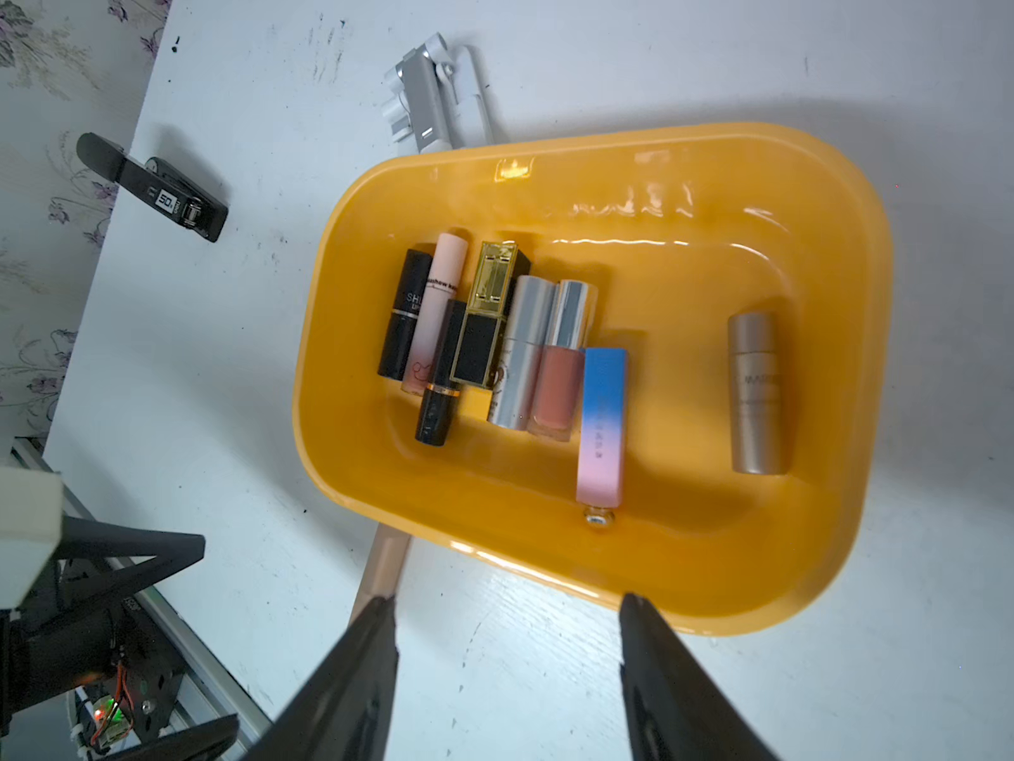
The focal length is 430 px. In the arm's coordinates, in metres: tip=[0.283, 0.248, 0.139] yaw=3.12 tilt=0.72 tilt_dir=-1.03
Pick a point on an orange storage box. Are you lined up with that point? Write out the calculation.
Orange storage box: at (713, 220)
Going straight down, the gripper lands at: (609, 524)
Gap right in the image ≈ 0.051 m
Gap up in the image ≈ 0.130 m
Image right, in the arm's axes = (cos(yaw), sin(yaw)) = (cos(3.12), sin(3.12)) = (-1.000, 0.022)
Image up, in the arm's axes = (-sin(yaw), cos(yaw)) = (-0.022, -1.000)
Move = gap right × image right + gap up × image up = 0.051 × (-1.000, 0.022) + 0.130 × (-0.022, -1.000) = (-0.054, -0.129) m
New position = tip + move = (0.283, 0.248) + (-0.054, -0.129) = (0.229, 0.119) m
Distance to move = √((-0.054)² + (-0.129)²) = 0.140 m
Lined up (within 0.02 m)? 0.140 ≥ 0.02, so no
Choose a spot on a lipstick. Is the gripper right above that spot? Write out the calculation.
Lipstick: at (397, 347)
Going straight down, the gripper lands at: (609, 524)
Gap right in the image ≈ -0.122 m
Gap up in the image ≈ 0.087 m
Image right, in the arm's axes = (cos(yaw), sin(yaw)) = (cos(3.12), sin(3.12)) = (-1.000, 0.022)
Image up, in the arm's axes = (-sin(yaw), cos(yaw)) = (-0.022, -1.000)
Move = gap right × image right + gap up × image up = -0.122 × (-1.000, 0.022) + 0.087 × (-0.022, -1.000) = (0.120, -0.090) m
New position = tip + move = (0.283, 0.248) + (0.120, -0.090) = (0.403, 0.158) m
Distance to move = √(0.120² + (-0.090)²) = 0.150 m
Lined up (within 0.02 m)? 0.150 ≥ 0.02, so no
